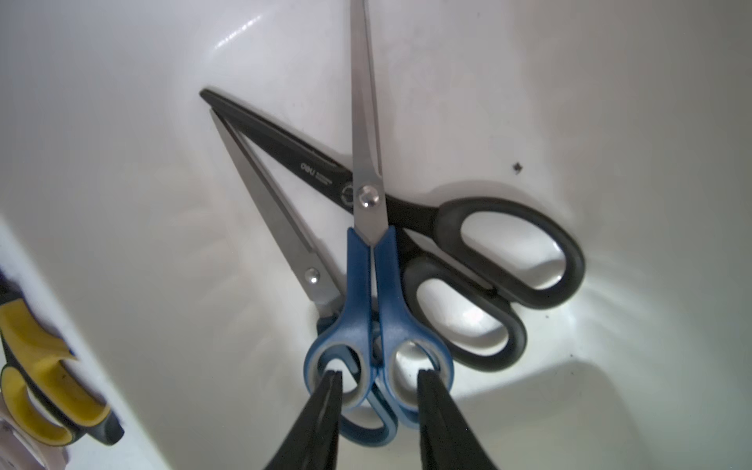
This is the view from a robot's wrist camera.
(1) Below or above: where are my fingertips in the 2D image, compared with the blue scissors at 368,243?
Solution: Below
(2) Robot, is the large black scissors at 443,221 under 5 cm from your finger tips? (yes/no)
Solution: No
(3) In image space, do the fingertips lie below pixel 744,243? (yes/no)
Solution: Yes
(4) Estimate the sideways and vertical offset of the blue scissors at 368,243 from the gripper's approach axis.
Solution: Left: 0.3 cm and up: 3.6 cm
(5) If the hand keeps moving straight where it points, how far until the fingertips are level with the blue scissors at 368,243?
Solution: ~3.4 cm
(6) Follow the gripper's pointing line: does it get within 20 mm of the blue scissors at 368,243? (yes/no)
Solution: No
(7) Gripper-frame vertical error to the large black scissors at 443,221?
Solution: Up: 4.1 cm
